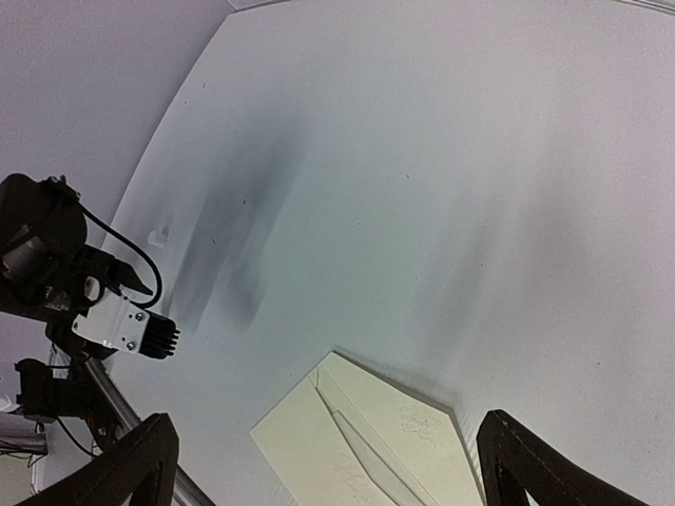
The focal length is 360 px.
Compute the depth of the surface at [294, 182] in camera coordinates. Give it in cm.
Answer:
39.5 cm.
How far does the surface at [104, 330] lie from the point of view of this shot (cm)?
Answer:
24.9 cm.
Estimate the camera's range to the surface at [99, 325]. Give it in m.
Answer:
0.248 m.
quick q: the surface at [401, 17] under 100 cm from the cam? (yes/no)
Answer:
Yes.
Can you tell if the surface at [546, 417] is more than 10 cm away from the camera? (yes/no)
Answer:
Yes.
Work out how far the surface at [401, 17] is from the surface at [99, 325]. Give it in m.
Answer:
0.479 m.
